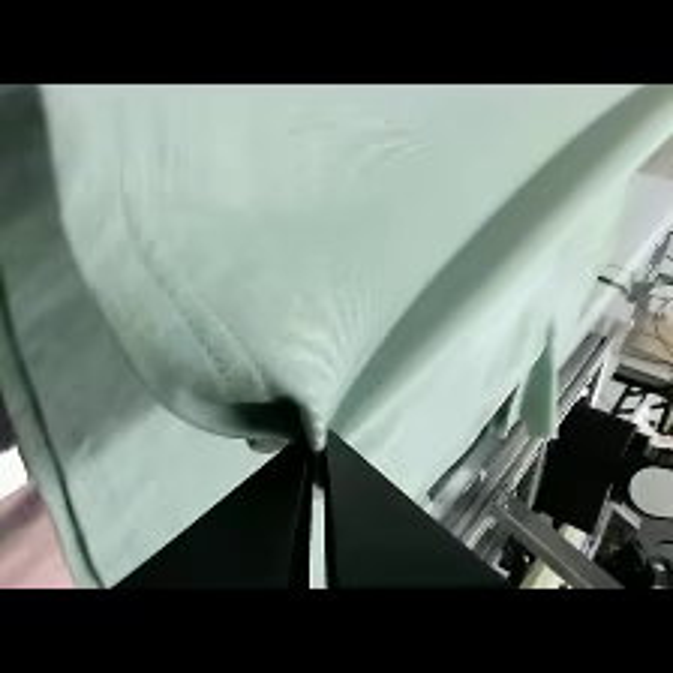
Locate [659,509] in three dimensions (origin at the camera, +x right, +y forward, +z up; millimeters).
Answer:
(358, 747, -167)

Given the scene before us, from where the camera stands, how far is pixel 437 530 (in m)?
0.116

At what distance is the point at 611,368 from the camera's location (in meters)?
1.046

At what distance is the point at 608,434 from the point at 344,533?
0.737 m

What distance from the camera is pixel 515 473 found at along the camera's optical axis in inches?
28.48

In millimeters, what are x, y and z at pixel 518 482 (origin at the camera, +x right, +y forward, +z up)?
(210, 741, -138)

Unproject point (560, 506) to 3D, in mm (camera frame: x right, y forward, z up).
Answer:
(279, 817, -180)

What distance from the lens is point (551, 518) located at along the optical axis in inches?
32.80

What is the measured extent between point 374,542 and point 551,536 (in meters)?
0.603

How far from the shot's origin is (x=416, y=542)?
0.364 feet

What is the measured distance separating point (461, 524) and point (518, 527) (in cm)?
5.2

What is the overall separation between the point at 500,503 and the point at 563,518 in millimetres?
179

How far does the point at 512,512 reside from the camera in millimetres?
678

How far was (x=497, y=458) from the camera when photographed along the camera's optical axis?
697mm

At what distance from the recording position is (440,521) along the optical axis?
2.043 feet

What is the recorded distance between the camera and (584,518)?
802 millimetres
